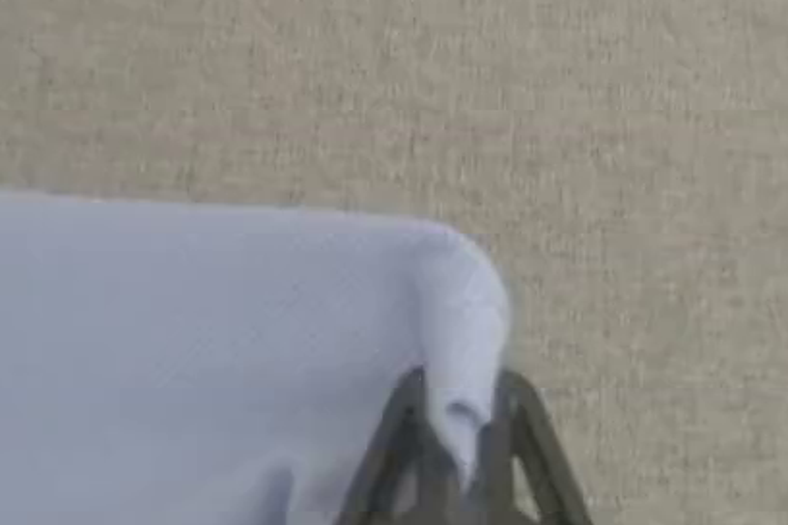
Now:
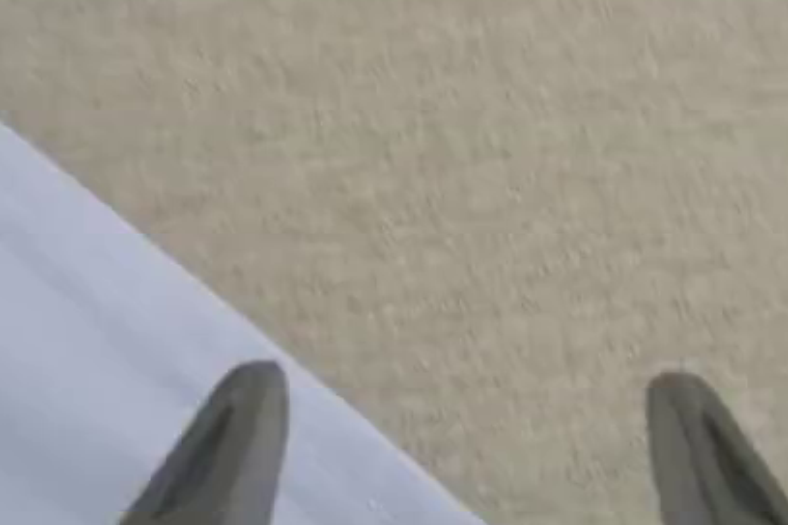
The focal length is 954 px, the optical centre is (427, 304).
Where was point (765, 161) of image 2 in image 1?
out of view
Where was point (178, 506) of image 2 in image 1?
on the gripper
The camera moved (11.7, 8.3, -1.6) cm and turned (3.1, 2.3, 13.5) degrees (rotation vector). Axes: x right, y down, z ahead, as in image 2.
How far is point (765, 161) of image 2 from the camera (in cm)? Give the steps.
Match in image 1: out of view, so can't triangulate
Depth ~ 16.7 cm
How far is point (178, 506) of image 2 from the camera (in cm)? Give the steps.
Match in image 1: it moves with the camera, so can't triangulate
Depth ~ 8.7 cm
